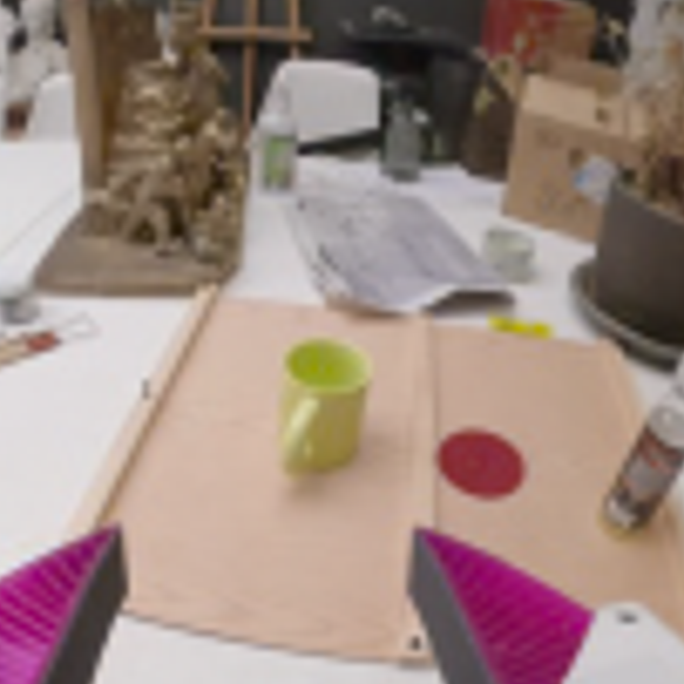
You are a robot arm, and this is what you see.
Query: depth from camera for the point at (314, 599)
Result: 17.1 inches.
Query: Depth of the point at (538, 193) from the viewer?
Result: 41.3 inches.
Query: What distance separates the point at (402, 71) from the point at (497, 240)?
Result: 70.1 inches.
